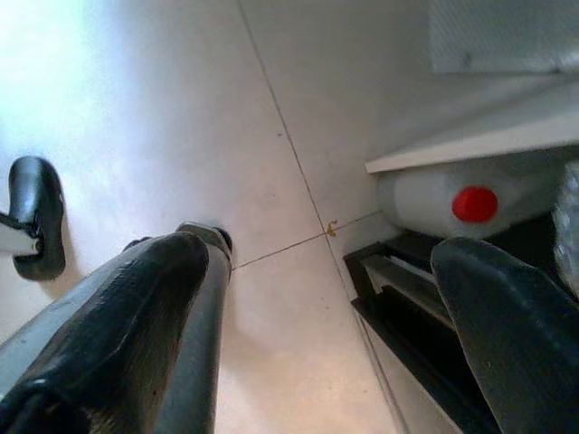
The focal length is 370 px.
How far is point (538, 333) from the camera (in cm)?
6.2
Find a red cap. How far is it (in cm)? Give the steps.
Location: (475, 205)
Edges: (475, 186), (475, 222)
Apparent span = 222 − 186 = 36 px
Real span ≈ 4.1 cm
Distance = focal length × real span ÷ apparent span = 370 × 4.1 ÷ 36 = 42.1 cm
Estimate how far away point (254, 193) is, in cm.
61.3
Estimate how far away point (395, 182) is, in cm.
56.9
